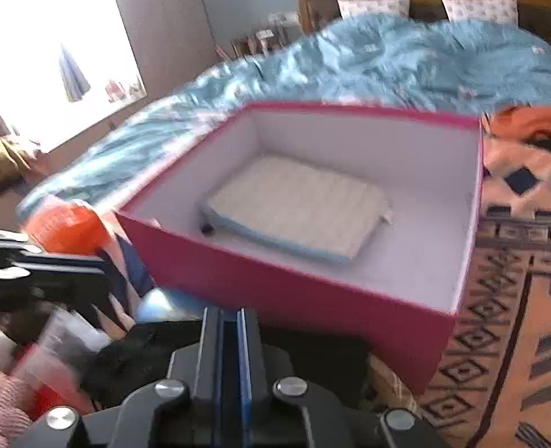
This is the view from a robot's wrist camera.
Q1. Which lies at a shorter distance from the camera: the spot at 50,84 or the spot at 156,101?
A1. The spot at 50,84

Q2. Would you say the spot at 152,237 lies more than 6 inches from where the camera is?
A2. Yes

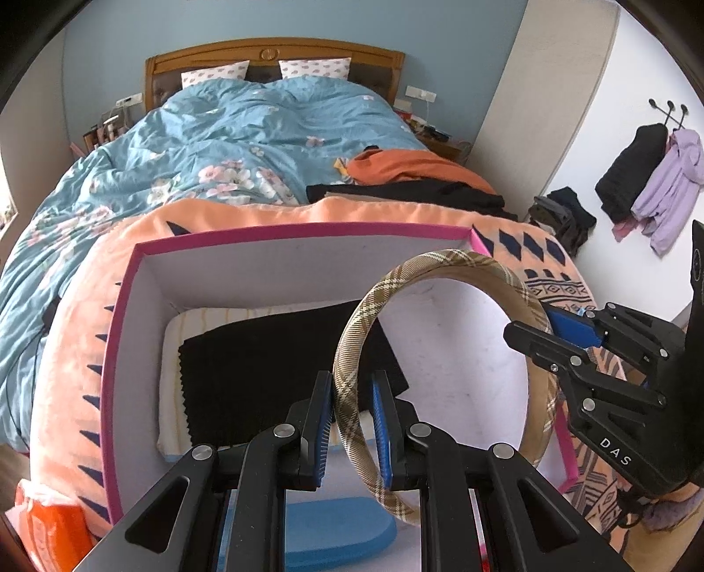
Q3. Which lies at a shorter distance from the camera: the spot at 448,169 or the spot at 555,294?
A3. The spot at 555,294

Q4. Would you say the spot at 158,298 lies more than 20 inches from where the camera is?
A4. No

